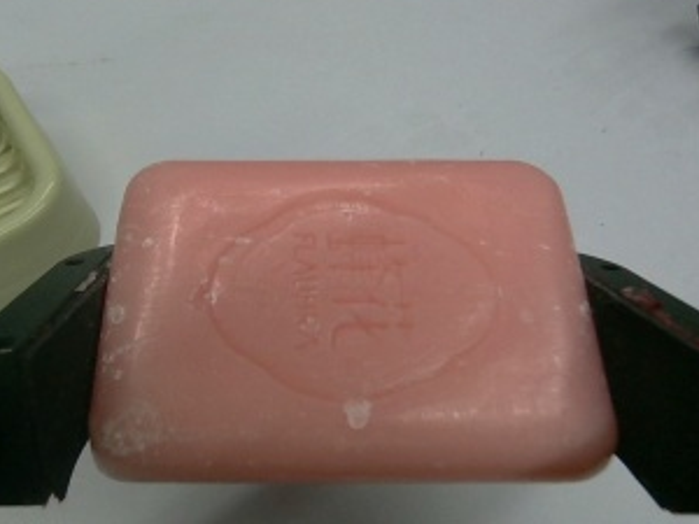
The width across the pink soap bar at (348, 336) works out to 47 millimeters.
